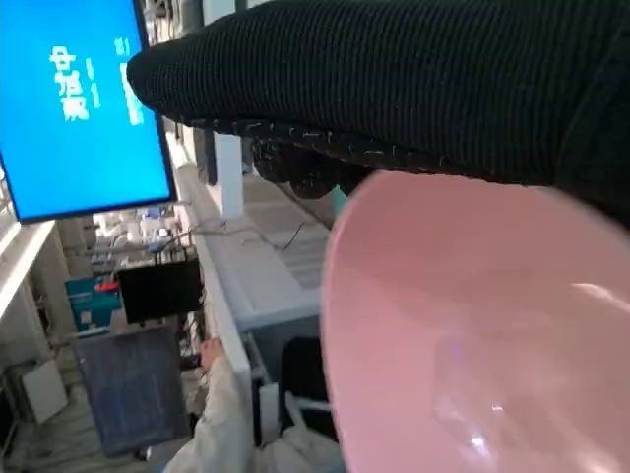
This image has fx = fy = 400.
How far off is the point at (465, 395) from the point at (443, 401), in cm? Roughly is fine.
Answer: Around 1 cm, point to point.
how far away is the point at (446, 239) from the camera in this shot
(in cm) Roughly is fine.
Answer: 17 cm, roughly.
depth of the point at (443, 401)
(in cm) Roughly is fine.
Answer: That's 20 cm.
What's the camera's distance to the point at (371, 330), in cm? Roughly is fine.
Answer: The camera is 20 cm from the point at (371, 330).
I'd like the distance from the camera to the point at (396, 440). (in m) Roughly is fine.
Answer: Its depth is about 0.20 m.
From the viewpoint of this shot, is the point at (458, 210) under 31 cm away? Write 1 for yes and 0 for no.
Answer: 1
